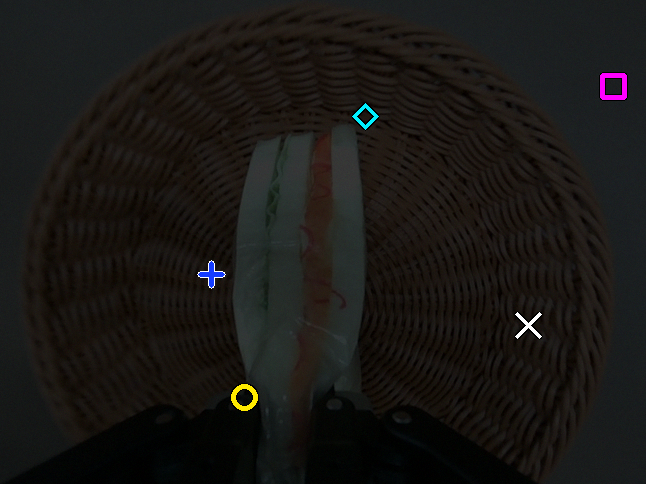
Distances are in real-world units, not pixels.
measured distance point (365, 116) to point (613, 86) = 14.2 cm
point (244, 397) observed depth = 12.2 cm
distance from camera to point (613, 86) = 22.5 cm
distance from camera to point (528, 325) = 21.5 cm
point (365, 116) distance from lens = 22.1 cm
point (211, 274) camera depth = 24.0 cm
